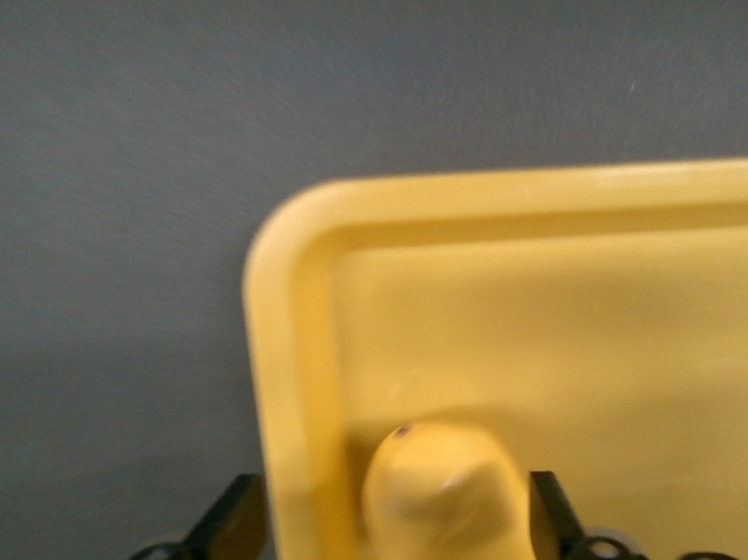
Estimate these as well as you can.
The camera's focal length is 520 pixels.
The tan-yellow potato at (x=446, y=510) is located 23 millimetres from the end effector's fingertips.
